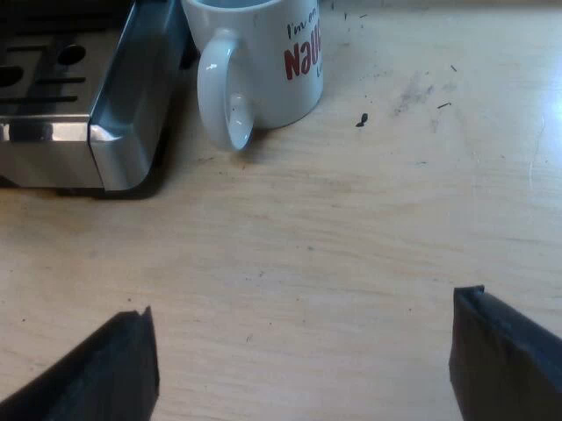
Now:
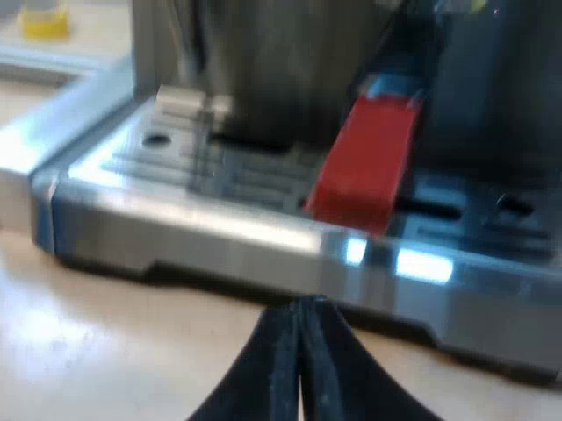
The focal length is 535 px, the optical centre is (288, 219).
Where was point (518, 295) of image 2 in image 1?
[39, 141]
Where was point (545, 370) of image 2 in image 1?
[95, 190]
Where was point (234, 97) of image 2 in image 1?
out of view
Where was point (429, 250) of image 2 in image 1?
out of view
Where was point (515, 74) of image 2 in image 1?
out of view
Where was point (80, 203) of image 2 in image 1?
out of view
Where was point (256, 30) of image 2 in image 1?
out of view
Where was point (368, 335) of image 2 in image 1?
out of view
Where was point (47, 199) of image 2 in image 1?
out of view
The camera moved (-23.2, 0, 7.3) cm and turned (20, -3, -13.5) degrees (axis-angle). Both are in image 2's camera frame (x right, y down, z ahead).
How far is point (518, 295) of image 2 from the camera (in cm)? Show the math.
In image 1: (39, 141)
Lens distortion: small
Corrected for the turn = (39, 141) rotated by (-20, 3, 13.5) degrees = (76, 276)
Disparity in x = 76 - 518 = -442 px
Pixels from centre = 76 - 288 = -212 px
Depth = (focal length · move right - pixels from centre · move ahead) / disparity = (535 · (-23.2) - (-212) · 7.3) / (-442) = (-12412 - (-1547.6)) / (-442) = -10864.4 / (-442) = 24.6 cm
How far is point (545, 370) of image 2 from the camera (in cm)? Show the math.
In image 1: (95, 190)
Lens distortion: small
Corrected for the turn = (95, 190) rotated by (-20, 3, 13.5) degrees = (111, 336)
Disparity in x = 111 - 545 = -434 px
Pixels from centre = 111 - 288 = -177 px
Depth = (focal length · move right - pixels from centre · move ahead) / disparity = (535 · (-23.2) - (-177) · 7.3) / (-434) = (-12412 - (-1292.1)) / (-434) = -11119.9 / (-434) = 25.6 cm
